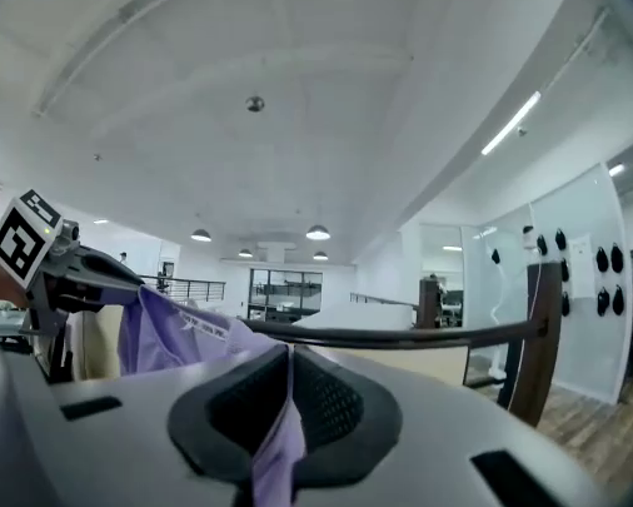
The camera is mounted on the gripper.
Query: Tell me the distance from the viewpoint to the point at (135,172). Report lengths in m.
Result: I'd estimate 2.736 m.
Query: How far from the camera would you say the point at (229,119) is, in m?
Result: Around 2.320 m.
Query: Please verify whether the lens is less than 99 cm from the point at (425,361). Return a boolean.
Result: true
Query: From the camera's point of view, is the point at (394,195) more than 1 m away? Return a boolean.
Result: true
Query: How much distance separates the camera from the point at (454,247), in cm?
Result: Roughly 322.2 cm from the viewpoint.
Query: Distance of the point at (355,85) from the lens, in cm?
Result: About 194.7 cm from the camera.
